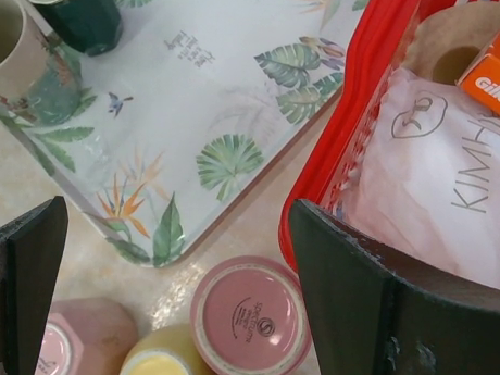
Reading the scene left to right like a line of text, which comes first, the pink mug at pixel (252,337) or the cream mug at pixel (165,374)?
the cream mug

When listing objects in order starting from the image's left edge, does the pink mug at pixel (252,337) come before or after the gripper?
after

